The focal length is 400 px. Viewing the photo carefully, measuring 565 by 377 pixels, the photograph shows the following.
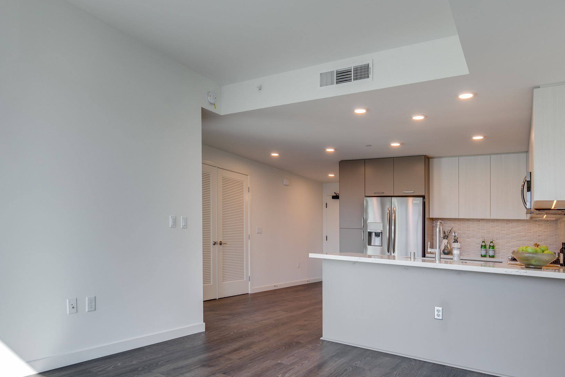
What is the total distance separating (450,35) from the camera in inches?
127

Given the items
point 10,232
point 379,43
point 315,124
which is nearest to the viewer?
point 10,232

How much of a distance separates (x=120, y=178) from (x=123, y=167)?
10cm

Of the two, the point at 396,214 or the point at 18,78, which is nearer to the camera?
the point at 18,78

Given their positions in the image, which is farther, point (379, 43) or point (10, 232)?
point (379, 43)

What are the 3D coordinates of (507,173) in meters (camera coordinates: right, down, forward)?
(3.46, -0.23, 6.03)

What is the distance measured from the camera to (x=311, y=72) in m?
3.94

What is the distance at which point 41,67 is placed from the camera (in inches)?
120

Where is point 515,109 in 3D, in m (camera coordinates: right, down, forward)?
(2.33, -0.79, 3.93)

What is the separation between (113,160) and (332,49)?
7.06 ft

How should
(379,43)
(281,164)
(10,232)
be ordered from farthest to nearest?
(281,164)
(379,43)
(10,232)

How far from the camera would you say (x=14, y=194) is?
2834 mm

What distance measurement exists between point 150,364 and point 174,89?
2562mm

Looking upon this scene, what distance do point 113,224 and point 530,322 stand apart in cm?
340

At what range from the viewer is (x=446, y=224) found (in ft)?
21.8

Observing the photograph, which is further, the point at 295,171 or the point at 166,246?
the point at 295,171

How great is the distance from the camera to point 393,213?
647 centimetres

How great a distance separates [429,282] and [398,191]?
3.25m

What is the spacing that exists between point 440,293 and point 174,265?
98.2 inches

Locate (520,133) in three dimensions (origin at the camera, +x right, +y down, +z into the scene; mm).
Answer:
(2942, -676, 4845)

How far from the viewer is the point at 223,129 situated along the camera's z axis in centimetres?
518

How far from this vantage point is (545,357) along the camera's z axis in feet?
9.20

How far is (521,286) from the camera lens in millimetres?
2950
